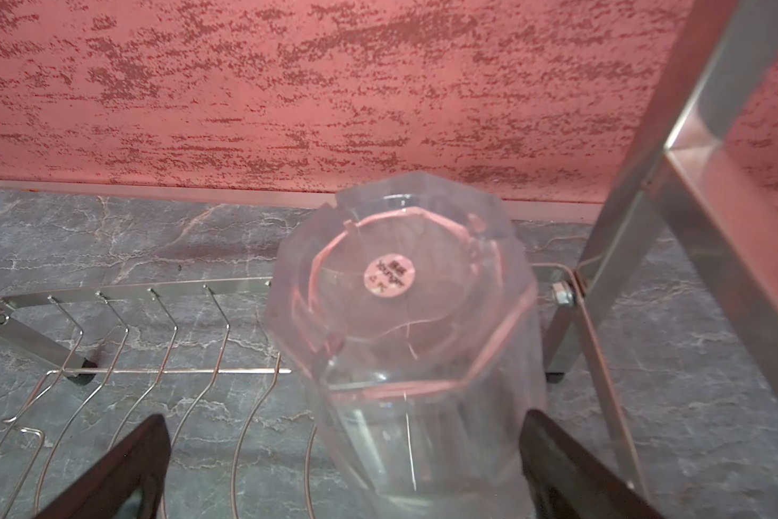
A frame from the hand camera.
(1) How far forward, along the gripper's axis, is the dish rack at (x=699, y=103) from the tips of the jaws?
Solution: 3 cm
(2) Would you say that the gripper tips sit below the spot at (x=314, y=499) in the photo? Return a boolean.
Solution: false
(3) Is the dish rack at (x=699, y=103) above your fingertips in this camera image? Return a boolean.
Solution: true
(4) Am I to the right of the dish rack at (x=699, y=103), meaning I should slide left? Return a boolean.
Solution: false
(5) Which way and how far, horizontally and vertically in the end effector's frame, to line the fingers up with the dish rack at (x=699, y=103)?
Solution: 9 cm right, 7 cm up
